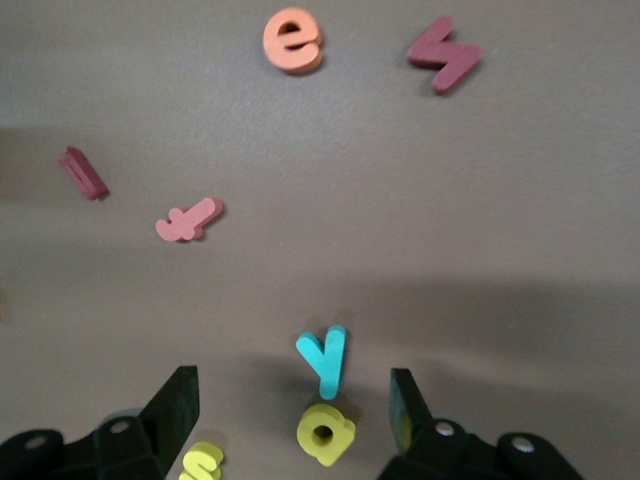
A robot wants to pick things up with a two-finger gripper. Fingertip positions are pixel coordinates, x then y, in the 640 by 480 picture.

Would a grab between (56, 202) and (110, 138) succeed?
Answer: Yes

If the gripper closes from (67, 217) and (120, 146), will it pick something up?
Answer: Yes

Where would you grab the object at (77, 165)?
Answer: [[66, 193], [106, 154]]

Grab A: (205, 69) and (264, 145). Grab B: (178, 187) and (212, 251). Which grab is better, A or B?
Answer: B

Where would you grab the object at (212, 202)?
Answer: [[181, 185], [205, 257]]

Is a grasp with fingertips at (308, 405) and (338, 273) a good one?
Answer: No

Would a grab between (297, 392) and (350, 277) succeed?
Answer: No

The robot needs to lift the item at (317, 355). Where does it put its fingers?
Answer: [[279, 344], [368, 345]]

